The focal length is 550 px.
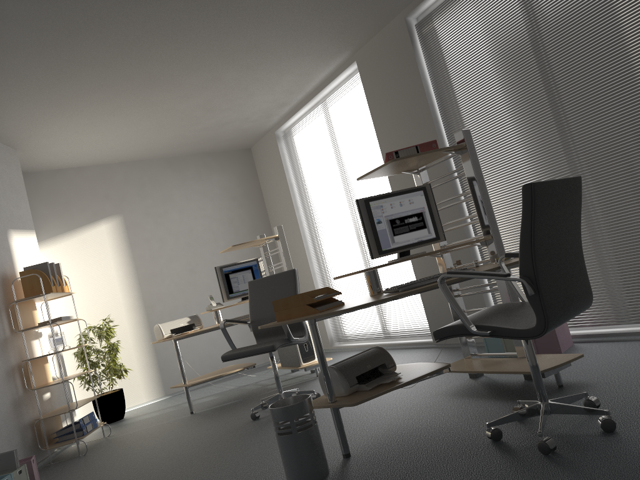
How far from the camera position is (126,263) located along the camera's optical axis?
6.82 m

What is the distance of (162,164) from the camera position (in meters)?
7.28

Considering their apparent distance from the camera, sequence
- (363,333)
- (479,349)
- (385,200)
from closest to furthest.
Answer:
(385,200), (479,349), (363,333)

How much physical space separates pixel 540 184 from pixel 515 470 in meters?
1.10

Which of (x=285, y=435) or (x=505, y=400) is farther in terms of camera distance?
(x=505, y=400)

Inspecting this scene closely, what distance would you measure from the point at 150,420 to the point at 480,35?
4563mm

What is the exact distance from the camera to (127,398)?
6535 millimetres

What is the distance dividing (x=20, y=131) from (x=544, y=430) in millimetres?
5125

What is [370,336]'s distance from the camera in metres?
6.48

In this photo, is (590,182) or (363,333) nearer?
(590,182)

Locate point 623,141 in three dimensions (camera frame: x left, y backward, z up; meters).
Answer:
(-1.92, -3.50, 0.62)

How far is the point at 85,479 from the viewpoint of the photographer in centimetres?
375

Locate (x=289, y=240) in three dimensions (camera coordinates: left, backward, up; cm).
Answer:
(41, -746, -1)

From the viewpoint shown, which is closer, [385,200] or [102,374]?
[385,200]

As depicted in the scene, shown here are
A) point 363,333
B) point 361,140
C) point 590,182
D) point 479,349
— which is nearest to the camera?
point 590,182

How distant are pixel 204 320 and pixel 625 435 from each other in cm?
567

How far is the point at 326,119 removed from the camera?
628 cm

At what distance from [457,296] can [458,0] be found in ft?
7.81

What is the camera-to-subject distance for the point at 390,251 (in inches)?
131

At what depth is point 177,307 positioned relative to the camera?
7.01m

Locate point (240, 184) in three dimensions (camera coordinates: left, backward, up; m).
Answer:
(1.11, -7.76, 0.77)

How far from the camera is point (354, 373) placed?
2900mm

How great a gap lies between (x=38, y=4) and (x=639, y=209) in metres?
3.97
